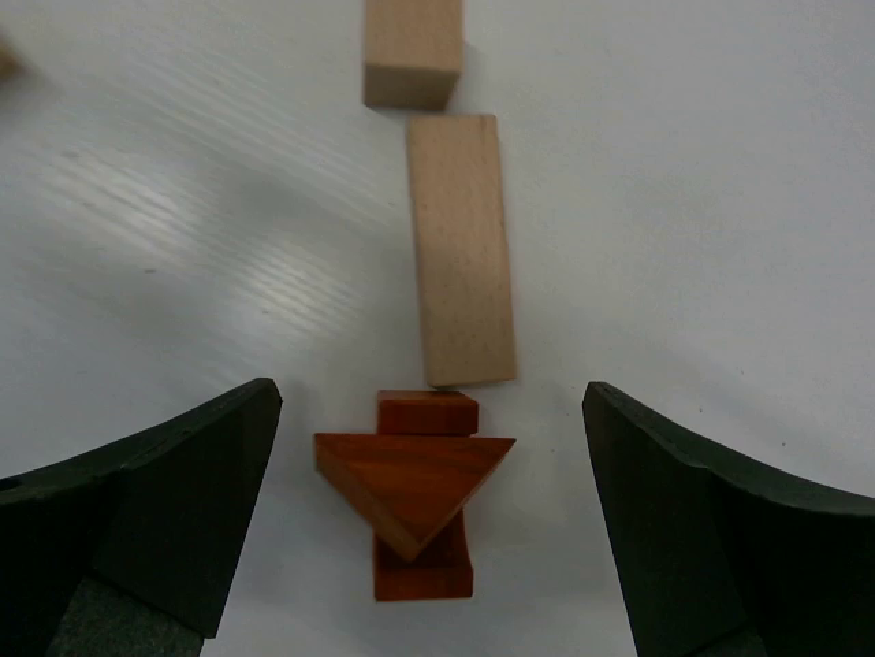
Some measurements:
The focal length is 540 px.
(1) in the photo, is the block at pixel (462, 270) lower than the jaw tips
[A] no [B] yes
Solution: [A]
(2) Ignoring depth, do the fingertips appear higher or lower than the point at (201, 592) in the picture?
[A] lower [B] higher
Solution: [B]
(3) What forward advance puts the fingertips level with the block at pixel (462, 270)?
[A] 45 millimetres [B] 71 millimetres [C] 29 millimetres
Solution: [A]
